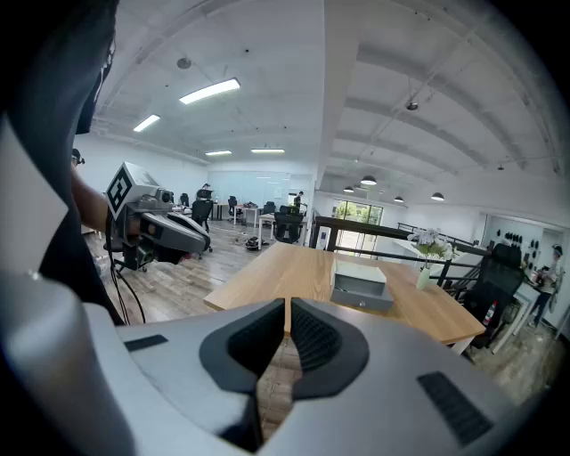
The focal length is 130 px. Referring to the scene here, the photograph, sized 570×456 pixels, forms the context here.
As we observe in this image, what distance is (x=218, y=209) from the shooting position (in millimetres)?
5460

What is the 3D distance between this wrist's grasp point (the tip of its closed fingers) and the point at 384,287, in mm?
619

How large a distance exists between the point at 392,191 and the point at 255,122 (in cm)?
631.5

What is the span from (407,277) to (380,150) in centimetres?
478.0

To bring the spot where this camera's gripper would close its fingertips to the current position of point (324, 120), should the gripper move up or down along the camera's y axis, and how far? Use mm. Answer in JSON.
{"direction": "up", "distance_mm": 1392}

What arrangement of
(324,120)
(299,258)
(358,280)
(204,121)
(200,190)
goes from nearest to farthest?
(358,280), (299,258), (324,120), (200,190), (204,121)

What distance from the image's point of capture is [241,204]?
18.020ft

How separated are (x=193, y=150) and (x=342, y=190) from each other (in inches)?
260.40

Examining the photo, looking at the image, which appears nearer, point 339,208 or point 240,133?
point 240,133

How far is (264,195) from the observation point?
5.456 metres

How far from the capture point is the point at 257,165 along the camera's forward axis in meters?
5.318

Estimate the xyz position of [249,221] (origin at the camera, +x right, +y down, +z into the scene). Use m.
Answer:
(-1.535, -0.395, 5.394)

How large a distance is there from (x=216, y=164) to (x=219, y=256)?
197.64 inches

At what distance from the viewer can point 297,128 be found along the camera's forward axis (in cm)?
354.4

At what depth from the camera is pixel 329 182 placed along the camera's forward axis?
5.606m

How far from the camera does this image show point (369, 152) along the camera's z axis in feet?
12.874

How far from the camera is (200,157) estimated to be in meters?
4.856

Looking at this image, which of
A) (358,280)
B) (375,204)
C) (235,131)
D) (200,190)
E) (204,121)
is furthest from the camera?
(375,204)

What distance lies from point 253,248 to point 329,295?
101.49 inches

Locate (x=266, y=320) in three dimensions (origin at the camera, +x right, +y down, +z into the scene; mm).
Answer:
(-14, 59, 79)

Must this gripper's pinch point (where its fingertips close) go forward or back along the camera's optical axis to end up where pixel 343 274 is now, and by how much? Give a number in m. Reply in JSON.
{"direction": "forward", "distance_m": 0.445}

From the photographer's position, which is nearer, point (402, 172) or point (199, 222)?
point (199, 222)

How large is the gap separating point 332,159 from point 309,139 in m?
1.477

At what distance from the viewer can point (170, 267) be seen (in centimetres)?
166.4

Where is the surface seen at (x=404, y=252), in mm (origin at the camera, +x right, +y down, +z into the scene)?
(5123, 939, 4719)

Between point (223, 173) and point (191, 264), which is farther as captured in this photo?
point (223, 173)

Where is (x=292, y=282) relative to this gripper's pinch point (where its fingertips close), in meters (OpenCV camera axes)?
(0.031, 0.176, 0.465)
